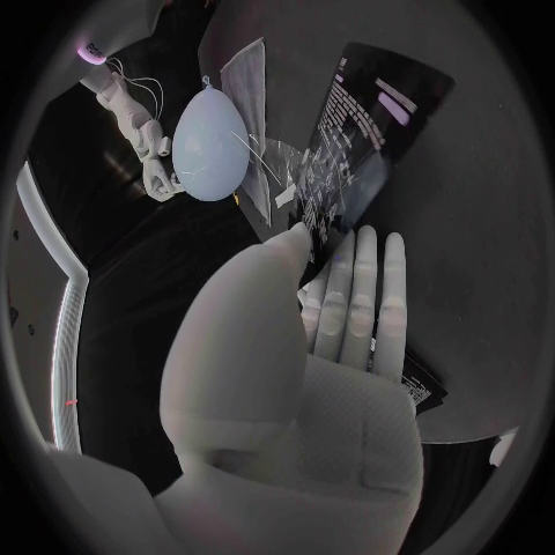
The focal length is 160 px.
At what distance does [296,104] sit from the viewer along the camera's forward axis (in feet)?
0.54

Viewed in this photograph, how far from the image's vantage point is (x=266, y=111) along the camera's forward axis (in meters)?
0.22

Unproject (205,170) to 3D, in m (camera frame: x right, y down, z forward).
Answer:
(-0.140, -0.167, 0.255)

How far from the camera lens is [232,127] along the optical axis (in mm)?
235

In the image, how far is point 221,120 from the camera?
0.721 feet

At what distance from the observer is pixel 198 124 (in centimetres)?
20.8

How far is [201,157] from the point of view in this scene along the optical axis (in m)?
0.24

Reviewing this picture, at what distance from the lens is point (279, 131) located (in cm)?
22.1

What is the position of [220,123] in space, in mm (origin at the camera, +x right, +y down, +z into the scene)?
(-105, -228, 221)

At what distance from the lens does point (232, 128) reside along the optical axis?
0.24 meters

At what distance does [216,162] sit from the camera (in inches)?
10.01
